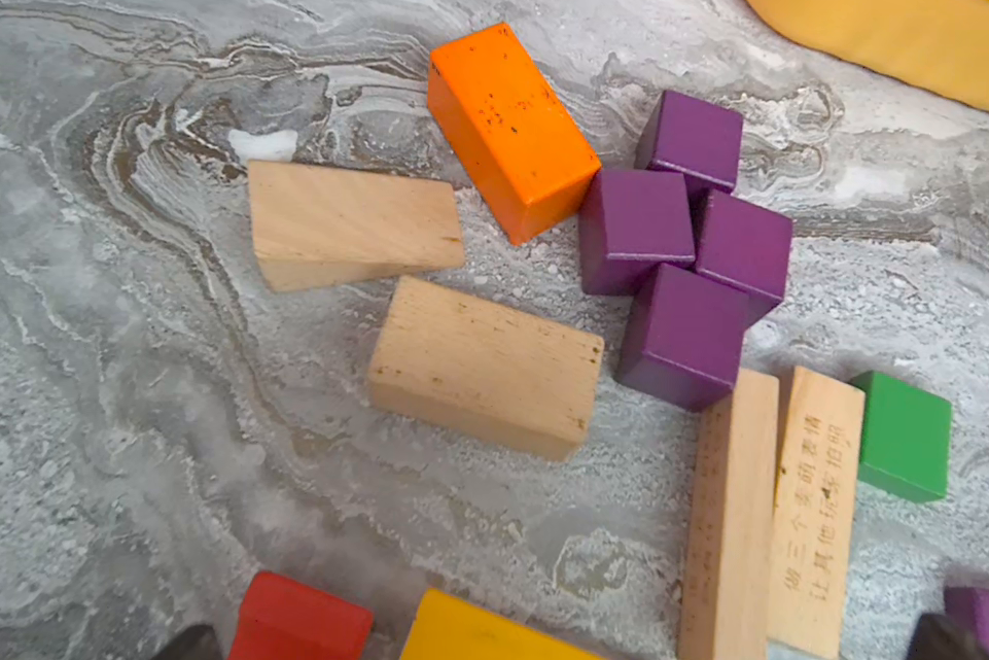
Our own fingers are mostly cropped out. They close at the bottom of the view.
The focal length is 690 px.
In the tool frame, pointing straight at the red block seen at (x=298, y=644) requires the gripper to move down.
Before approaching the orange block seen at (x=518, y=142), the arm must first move 0.016m left and 0.020m up.
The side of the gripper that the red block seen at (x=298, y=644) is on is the left.
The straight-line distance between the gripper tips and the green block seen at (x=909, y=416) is 0.169m.
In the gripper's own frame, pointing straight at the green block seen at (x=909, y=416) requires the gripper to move down.
